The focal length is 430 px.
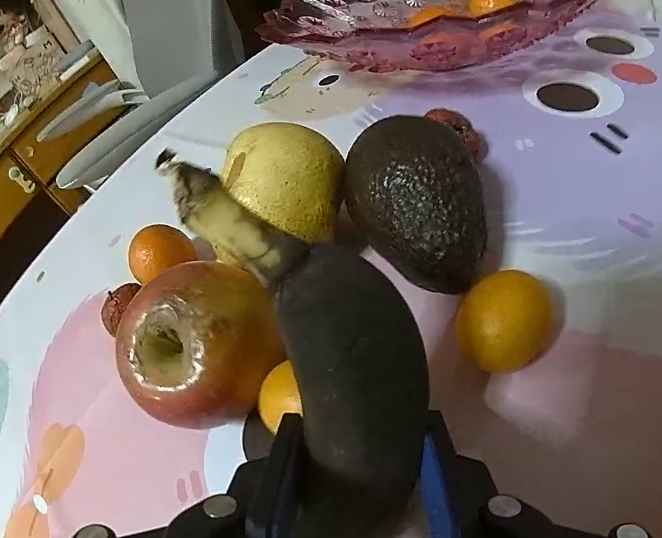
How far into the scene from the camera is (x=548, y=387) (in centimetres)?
13.1

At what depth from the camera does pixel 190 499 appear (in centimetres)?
15.4

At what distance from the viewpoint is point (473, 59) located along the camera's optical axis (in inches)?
9.38

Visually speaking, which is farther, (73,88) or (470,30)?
(73,88)

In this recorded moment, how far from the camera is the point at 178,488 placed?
16.0 centimetres

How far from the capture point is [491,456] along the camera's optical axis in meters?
0.125

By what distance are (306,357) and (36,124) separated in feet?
3.723

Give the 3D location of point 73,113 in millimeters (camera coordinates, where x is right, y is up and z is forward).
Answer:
(-585, 368, 812)

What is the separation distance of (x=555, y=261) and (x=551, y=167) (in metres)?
0.061

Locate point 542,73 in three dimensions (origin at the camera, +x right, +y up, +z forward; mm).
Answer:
(141, 139, 250)

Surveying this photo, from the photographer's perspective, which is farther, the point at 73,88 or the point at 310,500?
the point at 73,88

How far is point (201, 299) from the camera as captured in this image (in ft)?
0.481

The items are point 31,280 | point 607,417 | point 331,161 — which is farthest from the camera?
point 31,280

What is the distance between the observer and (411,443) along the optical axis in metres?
0.099

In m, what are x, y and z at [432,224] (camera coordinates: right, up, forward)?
(0.035, 0.016, 0.145)

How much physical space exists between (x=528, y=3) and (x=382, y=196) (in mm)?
134

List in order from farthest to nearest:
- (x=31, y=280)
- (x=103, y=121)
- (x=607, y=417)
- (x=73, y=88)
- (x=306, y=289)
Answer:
(x=103, y=121) > (x=73, y=88) > (x=31, y=280) > (x=607, y=417) > (x=306, y=289)

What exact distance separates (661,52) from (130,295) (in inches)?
16.04

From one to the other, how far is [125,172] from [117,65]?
0.674m

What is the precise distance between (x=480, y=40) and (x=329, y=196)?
0.423 feet

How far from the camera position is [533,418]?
127 mm

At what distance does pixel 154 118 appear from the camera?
443 mm

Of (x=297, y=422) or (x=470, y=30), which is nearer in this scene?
(x=297, y=422)
